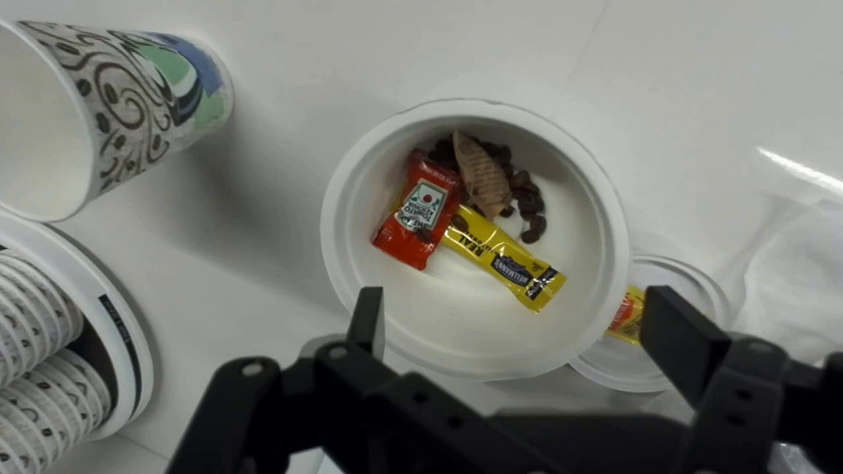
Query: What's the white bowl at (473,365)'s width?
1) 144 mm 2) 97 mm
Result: 1
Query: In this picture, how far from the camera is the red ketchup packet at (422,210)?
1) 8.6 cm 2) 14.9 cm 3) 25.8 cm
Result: 3
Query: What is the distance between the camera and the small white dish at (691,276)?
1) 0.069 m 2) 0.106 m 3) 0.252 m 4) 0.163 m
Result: 3
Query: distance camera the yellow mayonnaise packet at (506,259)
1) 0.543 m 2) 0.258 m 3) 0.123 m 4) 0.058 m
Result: 2
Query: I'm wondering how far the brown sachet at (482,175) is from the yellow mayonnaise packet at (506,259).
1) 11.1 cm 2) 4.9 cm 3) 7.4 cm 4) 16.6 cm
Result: 2
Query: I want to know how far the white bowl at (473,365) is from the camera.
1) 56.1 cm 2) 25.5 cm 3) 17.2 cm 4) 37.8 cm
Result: 2
